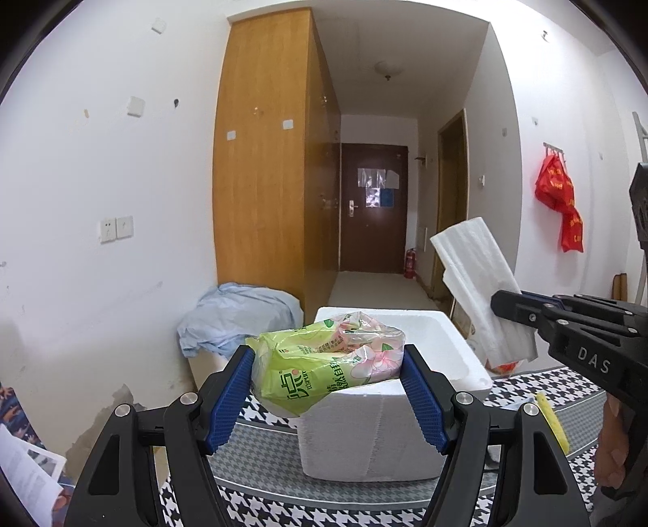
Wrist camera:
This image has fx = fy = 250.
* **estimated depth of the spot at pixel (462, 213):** 6.7 ft
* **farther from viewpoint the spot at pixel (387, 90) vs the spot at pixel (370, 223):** The spot at pixel (370, 223)
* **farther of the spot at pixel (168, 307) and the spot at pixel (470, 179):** The spot at pixel (470, 179)
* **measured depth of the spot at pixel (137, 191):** 2.5 ft
